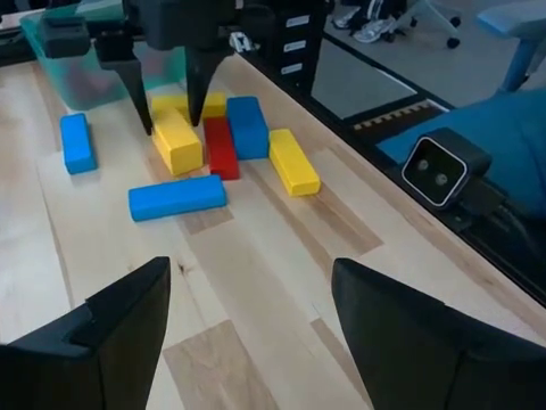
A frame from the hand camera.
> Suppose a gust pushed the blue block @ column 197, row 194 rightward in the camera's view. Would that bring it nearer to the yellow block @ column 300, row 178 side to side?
yes
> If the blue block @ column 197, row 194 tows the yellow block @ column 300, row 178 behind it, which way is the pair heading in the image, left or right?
left
